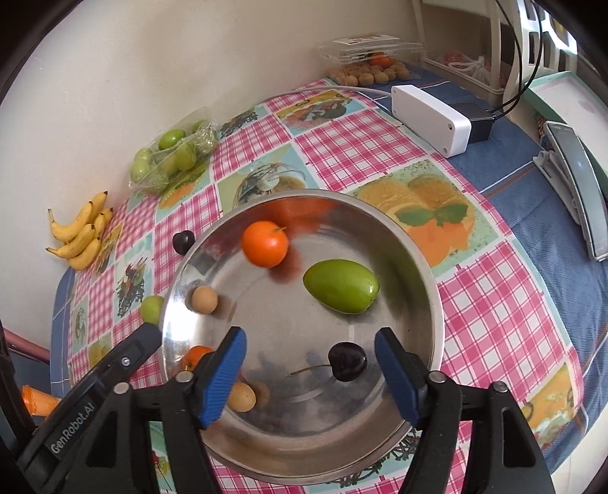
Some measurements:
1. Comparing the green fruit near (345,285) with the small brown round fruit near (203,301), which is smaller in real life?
the small brown round fruit
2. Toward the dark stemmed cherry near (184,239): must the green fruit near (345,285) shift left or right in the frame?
left
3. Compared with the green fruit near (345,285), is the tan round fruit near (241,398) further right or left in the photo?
left
